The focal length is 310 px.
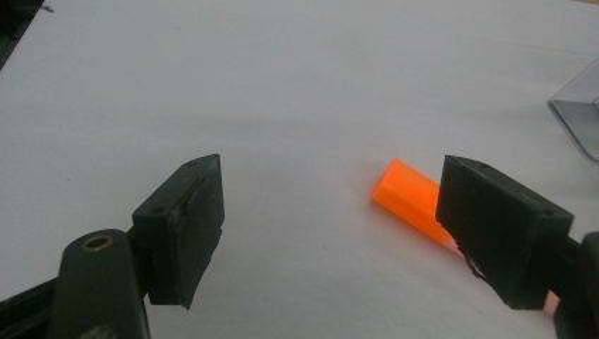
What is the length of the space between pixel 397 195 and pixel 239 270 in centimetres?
7.8

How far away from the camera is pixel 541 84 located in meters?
0.247

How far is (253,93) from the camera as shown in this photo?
0.593ft

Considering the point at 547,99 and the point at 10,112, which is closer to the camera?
the point at 10,112

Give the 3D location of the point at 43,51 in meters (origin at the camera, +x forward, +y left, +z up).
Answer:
(0.169, 0.143, 0.066)

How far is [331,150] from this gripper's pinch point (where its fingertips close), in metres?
0.059

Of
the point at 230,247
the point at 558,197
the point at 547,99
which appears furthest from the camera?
the point at 547,99

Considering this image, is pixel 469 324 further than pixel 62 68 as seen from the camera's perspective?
No

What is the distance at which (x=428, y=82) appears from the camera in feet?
0.717

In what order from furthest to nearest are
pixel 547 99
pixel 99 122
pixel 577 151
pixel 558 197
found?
1. pixel 547 99
2. pixel 577 151
3. pixel 558 197
4. pixel 99 122

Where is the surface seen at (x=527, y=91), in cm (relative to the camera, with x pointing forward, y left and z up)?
(23.7, -17.7, 6.1)

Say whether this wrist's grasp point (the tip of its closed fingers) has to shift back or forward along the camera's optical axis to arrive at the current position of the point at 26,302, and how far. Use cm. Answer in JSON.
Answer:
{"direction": "back", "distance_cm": 5.8}

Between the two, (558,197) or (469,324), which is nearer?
(469,324)

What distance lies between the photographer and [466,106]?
0.212 metres

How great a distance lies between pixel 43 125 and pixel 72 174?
0.034 meters

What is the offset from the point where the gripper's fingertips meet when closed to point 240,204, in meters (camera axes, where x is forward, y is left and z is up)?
(0.030, 0.037, -0.014)

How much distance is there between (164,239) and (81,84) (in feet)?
0.487

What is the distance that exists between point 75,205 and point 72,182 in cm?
1.2

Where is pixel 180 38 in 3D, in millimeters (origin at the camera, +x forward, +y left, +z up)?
(195, 77, 84)

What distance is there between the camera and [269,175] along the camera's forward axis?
0.501ft

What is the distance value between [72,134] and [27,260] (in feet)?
0.196

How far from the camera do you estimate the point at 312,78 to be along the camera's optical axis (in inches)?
7.80

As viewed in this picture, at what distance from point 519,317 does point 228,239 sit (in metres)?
0.135

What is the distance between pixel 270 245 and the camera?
0.439ft

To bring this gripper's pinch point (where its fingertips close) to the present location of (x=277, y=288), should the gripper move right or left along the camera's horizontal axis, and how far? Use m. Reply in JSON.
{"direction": "left", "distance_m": 0.019}

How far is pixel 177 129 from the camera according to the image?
0.158m

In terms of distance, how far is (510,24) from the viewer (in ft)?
0.967
